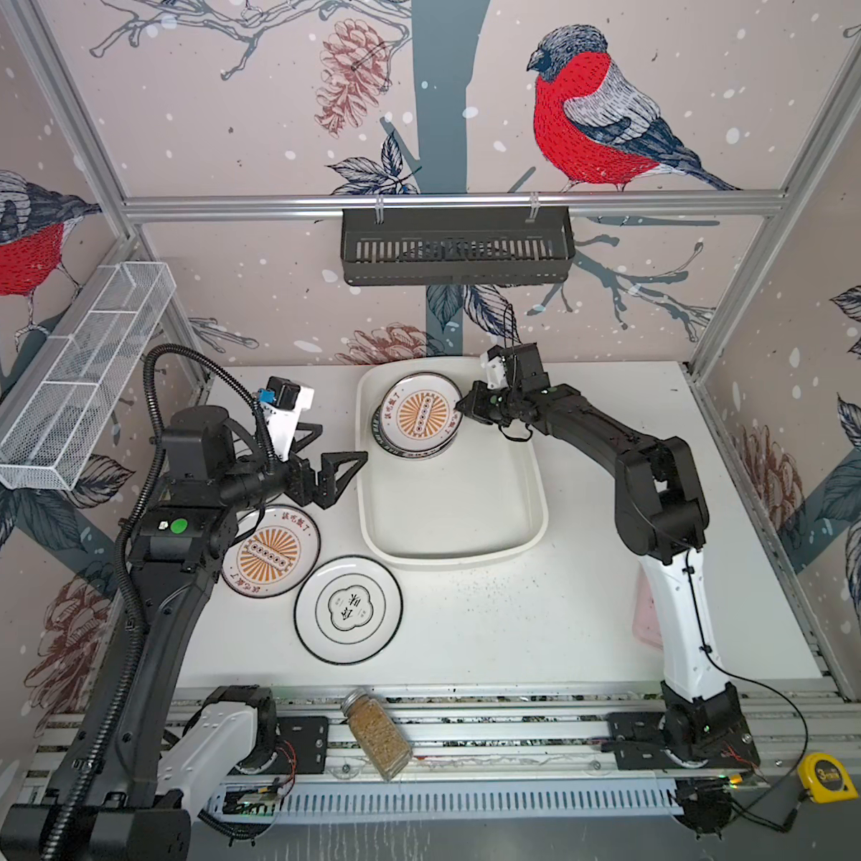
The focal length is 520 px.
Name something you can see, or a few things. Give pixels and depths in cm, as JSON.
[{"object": "small circuit board", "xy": [239, 802], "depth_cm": 71.9}, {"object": "yellow tape measure", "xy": [823, 778], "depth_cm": 69.7}, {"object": "front white black-line plate", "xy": [349, 609], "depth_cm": 87.1}, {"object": "glass jar of grains", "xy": [388, 750], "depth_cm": 70.1}, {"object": "black hanging wire basket", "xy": [534, 243], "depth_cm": 96.1}]
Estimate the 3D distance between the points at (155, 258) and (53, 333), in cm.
30.6
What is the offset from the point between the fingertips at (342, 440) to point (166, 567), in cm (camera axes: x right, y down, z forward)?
-12.6, 10.4, -22.7
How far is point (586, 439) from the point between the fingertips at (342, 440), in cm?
33.2
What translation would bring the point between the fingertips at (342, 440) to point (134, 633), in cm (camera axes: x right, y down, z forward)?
-13.3, 14.8, -26.5
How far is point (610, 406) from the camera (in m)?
1.175
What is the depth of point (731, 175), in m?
0.914
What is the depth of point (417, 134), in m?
0.890
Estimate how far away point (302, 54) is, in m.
0.797
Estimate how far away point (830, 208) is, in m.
0.909
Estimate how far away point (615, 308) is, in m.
1.155
